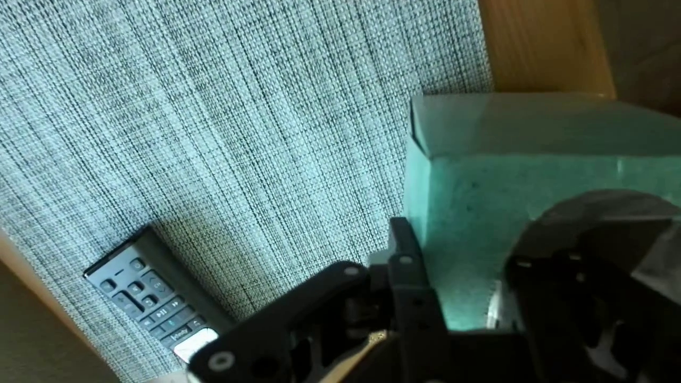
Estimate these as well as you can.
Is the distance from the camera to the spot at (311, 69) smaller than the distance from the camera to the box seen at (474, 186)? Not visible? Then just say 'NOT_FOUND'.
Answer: no
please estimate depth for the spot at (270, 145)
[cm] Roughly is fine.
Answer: 25 cm
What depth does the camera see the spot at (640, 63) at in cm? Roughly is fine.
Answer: 24 cm
